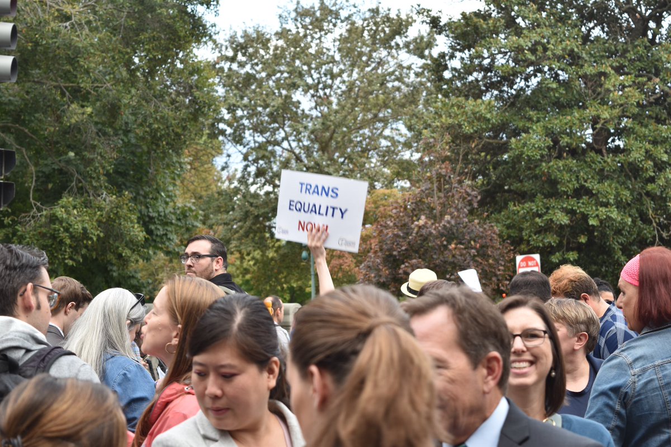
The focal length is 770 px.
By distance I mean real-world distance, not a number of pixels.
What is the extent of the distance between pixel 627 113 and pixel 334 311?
64.3ft

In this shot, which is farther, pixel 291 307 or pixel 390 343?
pixel 291 307

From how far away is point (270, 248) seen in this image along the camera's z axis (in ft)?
112

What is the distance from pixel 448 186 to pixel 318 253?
15.2 meters

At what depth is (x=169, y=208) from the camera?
24281 mm

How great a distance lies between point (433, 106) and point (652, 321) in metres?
19.2

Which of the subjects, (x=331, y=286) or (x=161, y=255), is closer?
(x=331, y=286)

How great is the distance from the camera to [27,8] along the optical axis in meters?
18.1

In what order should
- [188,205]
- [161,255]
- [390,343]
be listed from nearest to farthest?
[390,343], [188,205], [161,255]

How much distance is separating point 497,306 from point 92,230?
16734 millimetres

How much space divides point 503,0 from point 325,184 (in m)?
17.1

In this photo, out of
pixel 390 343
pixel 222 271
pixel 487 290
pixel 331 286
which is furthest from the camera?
pixel 487 290

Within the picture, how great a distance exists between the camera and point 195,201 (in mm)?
35031

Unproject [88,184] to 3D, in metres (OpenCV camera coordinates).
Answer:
(-6.50, -1.03, 20.28)

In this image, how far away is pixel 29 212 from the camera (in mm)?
19750

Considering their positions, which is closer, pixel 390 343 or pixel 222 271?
pixel 390 343

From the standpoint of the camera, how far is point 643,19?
2178cm

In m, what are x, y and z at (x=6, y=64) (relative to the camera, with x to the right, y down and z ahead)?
(-2.83, -1.37, 6.64)

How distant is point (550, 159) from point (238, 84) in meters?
16.4

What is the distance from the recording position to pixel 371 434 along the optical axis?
1.67 meters

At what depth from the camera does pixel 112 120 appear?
20297mm

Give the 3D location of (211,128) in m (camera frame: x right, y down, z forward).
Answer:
(-5.27, -4.00, 32.66)

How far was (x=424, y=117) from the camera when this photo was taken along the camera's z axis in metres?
26.4
